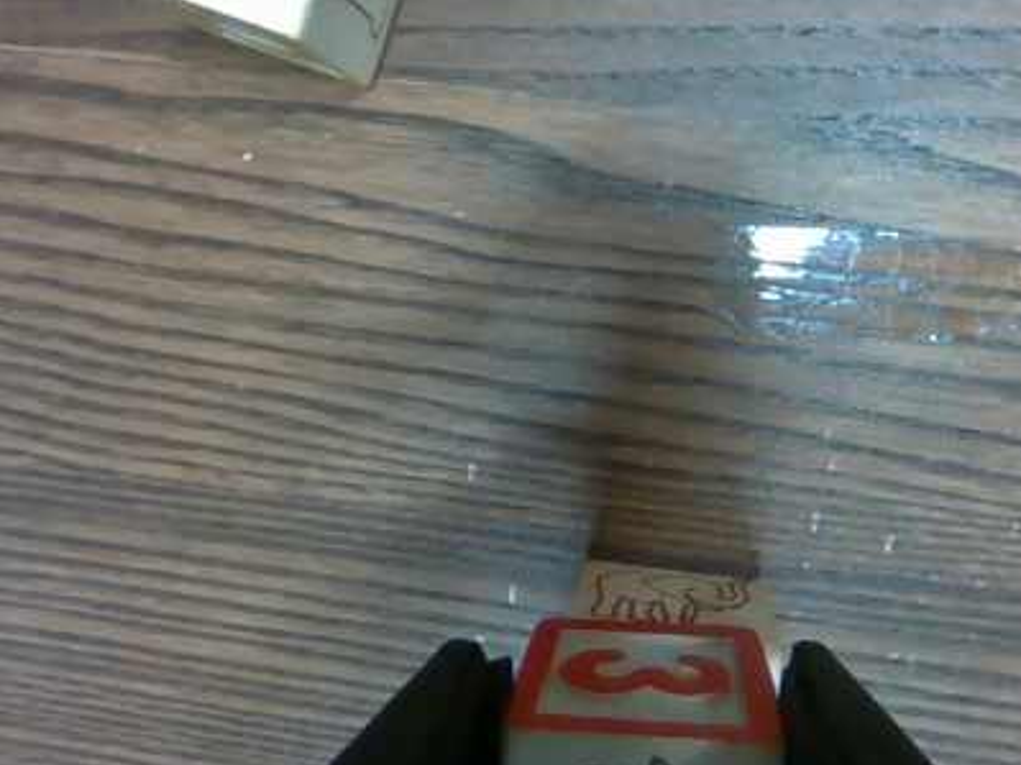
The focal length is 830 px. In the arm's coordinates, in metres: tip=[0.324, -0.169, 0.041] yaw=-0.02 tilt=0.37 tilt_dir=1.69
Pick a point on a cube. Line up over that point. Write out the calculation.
Cube: pixel (643, 725)
Where the gripper would land: (606, 692)
Offset right in the picture ≈ 0.005 m
Offset up in the picture ≈ 0.002 m
Picture right, in the arm's axes = (cos(yaw), sin(yaw)) = (cos(-0.02), sin(-0.02)) = (1.000, -0.020)
Picture up, in the arm's axes = (-sin(yaw), cos(yaw)) = (0.020, 1.000)
Move = offset right × picture right + offset up × picture up = 0.005 × (1.000, -0.020) + 0.002 × (0.020, 1.000) = (0.005, 0.002) m
New position = tip + move = (0.324, -0.169) + (0.005, 0.002) = (0.329, -0.167) m
Length of the move = √(0.005² + 0.002²) = 0.005 m
Lined up already (within 0.02 m)? 0.005 < 0.02, so yes
